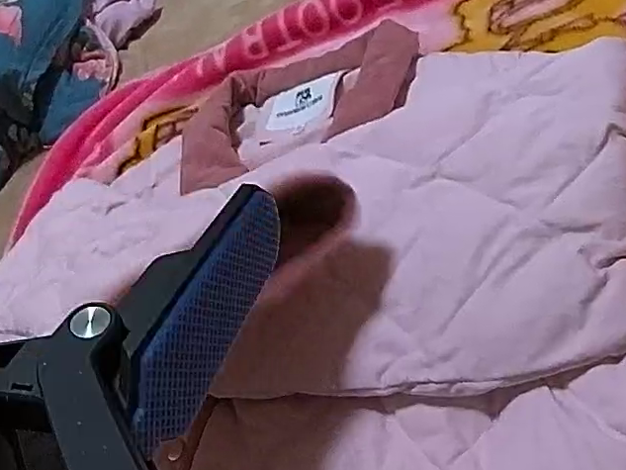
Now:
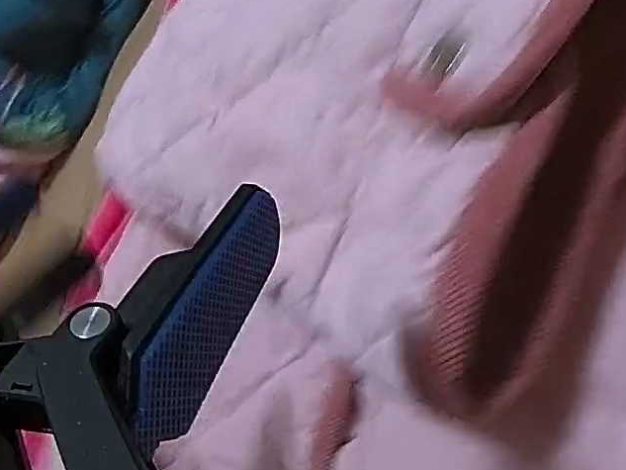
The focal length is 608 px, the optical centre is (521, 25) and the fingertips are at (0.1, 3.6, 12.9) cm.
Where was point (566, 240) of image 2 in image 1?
[304, 429]
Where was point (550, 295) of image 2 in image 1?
[293, 460]
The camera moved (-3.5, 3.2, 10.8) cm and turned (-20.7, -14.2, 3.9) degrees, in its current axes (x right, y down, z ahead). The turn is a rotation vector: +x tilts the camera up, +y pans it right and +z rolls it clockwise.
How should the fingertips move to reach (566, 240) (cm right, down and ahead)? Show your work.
Match in image 1: (304, 429)
Lens distortion: too large to triangulate
Depth ≈ 15.5 cm
Right of the camera ≈ 1.2 cm
Down from the camera ≈ 5.8 cm
Offset = (right, down, depth) - fingertips = (1.2, 5.8, 15.5) - (0.1, 3.6, 12.9) = (1.1, 2.2, 2.6) cm
Is that point where the fingertips would close? no
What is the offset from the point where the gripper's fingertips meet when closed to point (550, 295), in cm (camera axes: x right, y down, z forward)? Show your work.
Match in image 1: (293, 460)
Lens distortion: too large to triangulate
Depth ≈ 14.9 cm
Right of the camera ≈ 0.8 cm
Down from the camera ≈ 7.1 cm
Offset = (right, down, depth) - fingertips = (0.8, 7.1, 14.9) - (0.1, 3.6, 12.9) = (0.7, 3.5, 2.0) cm
Is that point where the fingertips would close? no
